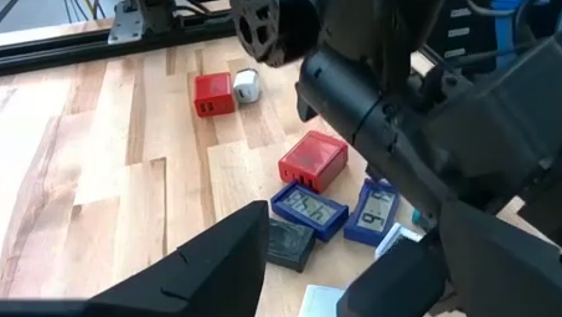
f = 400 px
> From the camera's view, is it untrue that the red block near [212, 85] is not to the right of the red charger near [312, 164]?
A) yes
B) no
B)
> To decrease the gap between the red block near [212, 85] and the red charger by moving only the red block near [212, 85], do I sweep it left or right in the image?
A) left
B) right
B)
